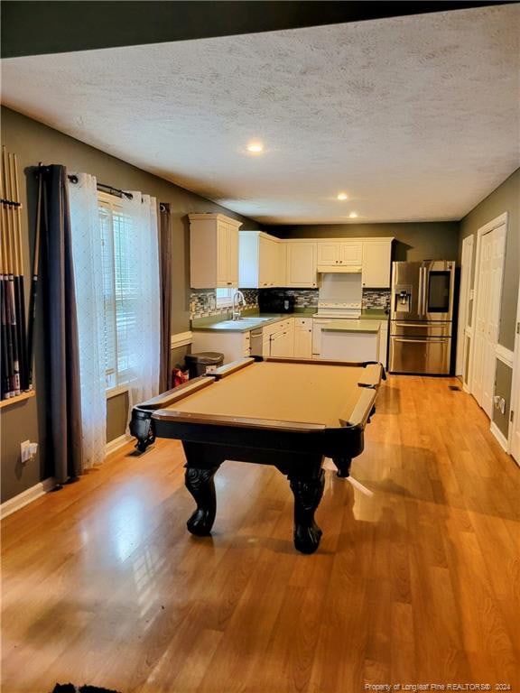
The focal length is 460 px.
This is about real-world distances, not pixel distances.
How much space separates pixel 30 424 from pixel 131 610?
1452mm

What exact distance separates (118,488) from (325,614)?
1.73m

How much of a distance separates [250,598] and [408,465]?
194 cm

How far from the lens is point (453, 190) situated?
15.9ft

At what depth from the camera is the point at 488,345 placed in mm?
4906

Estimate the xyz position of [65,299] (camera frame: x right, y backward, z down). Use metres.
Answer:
(-1.27, -3.00, -0.31)

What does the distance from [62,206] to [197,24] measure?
5.76ft

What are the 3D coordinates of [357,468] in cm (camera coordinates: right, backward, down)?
(74, -350, 93)

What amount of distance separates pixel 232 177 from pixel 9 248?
235 cm

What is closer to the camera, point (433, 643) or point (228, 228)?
point (433, 643)

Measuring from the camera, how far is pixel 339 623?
1.91m

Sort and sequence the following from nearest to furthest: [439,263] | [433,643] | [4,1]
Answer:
[4,1]
[433,643]
[439,263]

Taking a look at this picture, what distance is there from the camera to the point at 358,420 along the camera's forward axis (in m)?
2.10

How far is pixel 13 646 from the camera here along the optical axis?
177 centimetres

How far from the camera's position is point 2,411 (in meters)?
2.69

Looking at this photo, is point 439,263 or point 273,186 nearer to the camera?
point 273,186

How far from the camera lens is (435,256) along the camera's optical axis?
7.50m

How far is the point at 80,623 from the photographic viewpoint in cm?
189

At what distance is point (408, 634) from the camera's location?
185 cm

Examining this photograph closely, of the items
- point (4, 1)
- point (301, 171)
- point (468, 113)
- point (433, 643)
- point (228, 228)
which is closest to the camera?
point (4, 1)

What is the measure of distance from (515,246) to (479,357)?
74.7 inches

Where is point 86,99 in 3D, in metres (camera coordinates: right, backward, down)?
(-0.94, -2.50, -1.34)

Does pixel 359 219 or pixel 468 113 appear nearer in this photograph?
pixel 468 113
